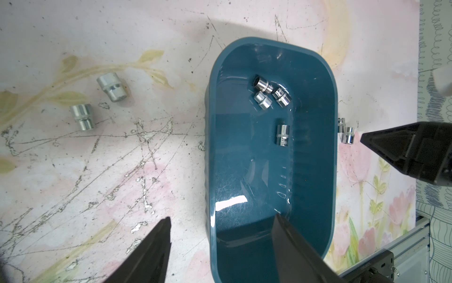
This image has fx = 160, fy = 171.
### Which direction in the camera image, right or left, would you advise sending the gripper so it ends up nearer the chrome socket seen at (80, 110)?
left

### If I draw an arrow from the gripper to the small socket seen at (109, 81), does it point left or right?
left

